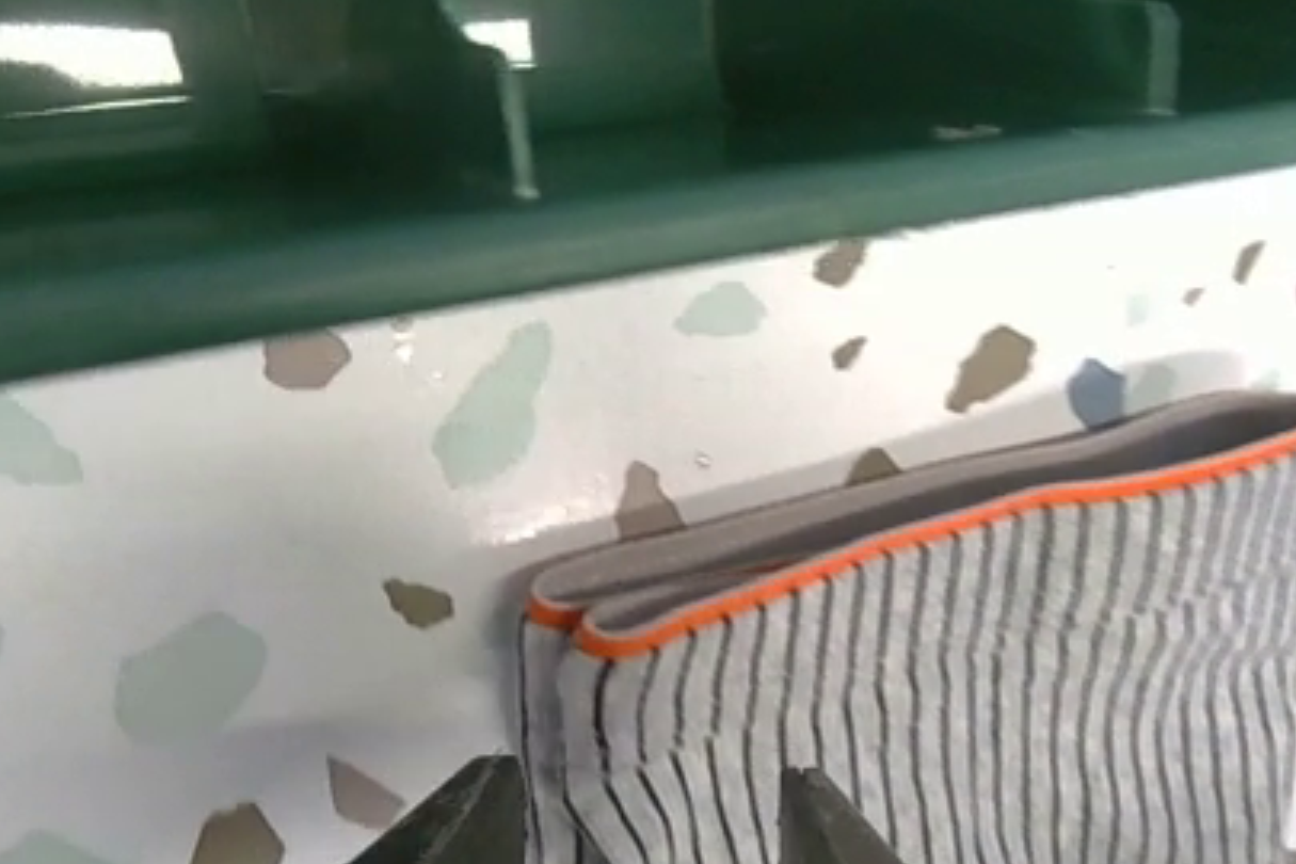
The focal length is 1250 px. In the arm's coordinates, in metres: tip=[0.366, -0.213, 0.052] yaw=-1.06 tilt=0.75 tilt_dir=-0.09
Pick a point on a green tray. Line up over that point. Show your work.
Green tray: at (52, 84)
Going straight down, the gripper lands at: (555, 712)
Error right in the picture ≈ -0.054 m
Error up in the picture ≈ 0.079 m
Picture right, in the arm's axes = (cos(yaw), sin(yaw)) = (cos(-1.06), sin(-1.06)) = (0.489, -0.872)
Picture up, in the arm's axes = (-sin(yaw), cos(yaw)) = (0.872, 0.489)
Move = error right × picture right + error up × picture up = -0.054 × (0.489, -0.872) + 0.079 × (0.872, 0.489) = (0.042, 0.086) m
New position = tip + move = (0.366, -0.213) + (0.042, 0.086) = (0.408, -0.127) m
Length of the move = √(0.042² + 0.086²) = 0.096 m
Already lined up (within 0.02 m)? 0.096 ≥ 0.02, so no
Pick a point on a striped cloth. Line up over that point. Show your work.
Striped cloth: at (1035, 651)
Going straight down, the gripper lands at: (555, 712)
Error right in the picture ≈ 0.086 m
Error up in the picture ≈ -0.002 m
Picture right, in the arm's axes = (cos(yaw), sin(yaw)) = (cos(-1.06), sin(-1.06)) = (0.489, -0.872)
Picture up, in the arm's axes = (-sin(yaw), cos(yaw)) = (0.872, 0.489)
Move = error right × picture right + error up × picture up = 0.086 × (0.489, -0.872) + (-0.002) × (0.872, 0.489) = (0.040, -0.076) m
New position = tip + move = (0.366, -0.213) + (0.040, -0.076) = (0.406, -0.289) m
Length of the move = √(0.040² + (-0.076)²) = 0.086 m
Already lined up (within 0.02 m)? 0.086 ≥ 0.02, so no
